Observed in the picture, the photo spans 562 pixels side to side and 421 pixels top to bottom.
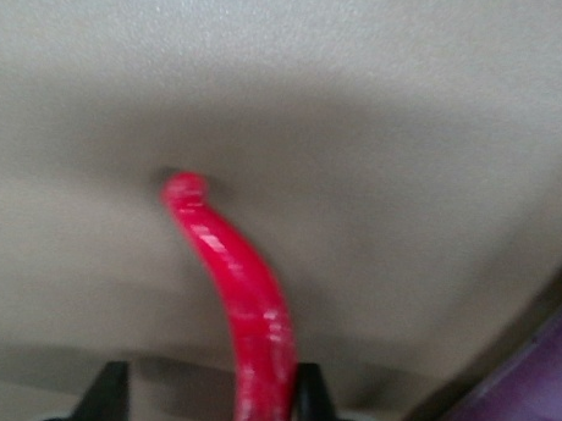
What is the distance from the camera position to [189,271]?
0.487ft

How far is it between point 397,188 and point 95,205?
0.092 metres

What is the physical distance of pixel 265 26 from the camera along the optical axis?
0.423ft

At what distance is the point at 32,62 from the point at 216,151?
0.057m

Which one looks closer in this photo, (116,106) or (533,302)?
(116,106)

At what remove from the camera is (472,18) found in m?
0.133

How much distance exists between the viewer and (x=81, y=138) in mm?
133

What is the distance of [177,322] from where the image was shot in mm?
154

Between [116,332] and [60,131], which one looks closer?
[60,131]

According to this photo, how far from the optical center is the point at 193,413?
0.165 m

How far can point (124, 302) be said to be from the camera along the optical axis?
15.0 cm

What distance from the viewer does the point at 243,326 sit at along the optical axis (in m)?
0.133

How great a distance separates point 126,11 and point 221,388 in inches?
4.86

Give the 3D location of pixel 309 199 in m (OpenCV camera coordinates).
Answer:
(0.008, -0.003, 0.145)

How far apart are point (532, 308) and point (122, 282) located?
0.134 meters

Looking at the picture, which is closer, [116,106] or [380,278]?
[116,106]

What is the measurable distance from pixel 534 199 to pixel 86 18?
142 mm

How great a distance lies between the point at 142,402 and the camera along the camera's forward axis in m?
0.162

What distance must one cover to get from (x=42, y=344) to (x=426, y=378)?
13.2cm

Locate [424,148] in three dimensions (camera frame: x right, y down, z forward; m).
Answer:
(0.042, -0.018, 0.143)

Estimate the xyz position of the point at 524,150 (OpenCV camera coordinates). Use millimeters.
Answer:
(72, -18, 146)
